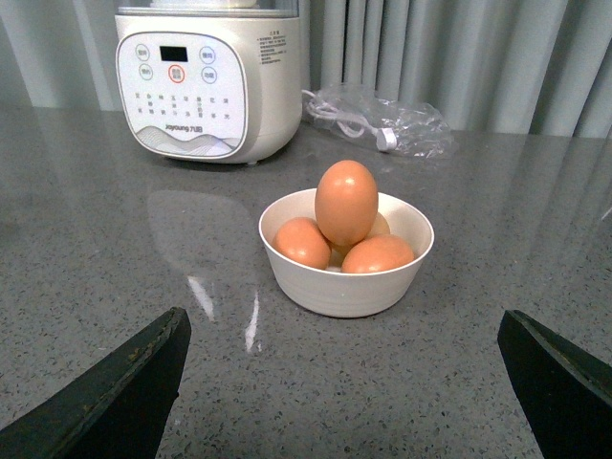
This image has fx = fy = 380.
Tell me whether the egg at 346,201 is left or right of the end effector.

Pretty sure it's right.

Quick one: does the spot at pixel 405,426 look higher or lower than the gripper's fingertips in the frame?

In the frame, the spot at pixel 405,426 appears lower than the gripper's fingertips.

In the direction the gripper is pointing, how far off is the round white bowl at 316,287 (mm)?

Something like 110 mm.

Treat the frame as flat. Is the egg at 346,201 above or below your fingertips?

The egg at 346,201 appears above the fingertips in the frame.

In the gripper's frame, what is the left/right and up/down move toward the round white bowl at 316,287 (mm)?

It's 3 mm left and 75 mm down.

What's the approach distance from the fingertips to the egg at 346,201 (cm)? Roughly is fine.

Around 14 cm forward.

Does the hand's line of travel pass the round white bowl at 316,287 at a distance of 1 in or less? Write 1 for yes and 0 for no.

0

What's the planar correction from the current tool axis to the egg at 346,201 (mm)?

Move the gripper 17 mm right and 34 mm down.

